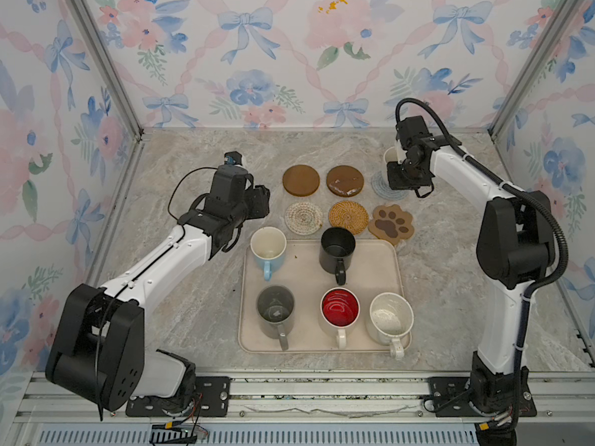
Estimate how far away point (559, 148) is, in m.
0.98
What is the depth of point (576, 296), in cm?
91.6
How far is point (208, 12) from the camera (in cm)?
96.4
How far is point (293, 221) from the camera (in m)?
1.01
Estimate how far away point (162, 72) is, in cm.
109.6
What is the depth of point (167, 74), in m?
1.10
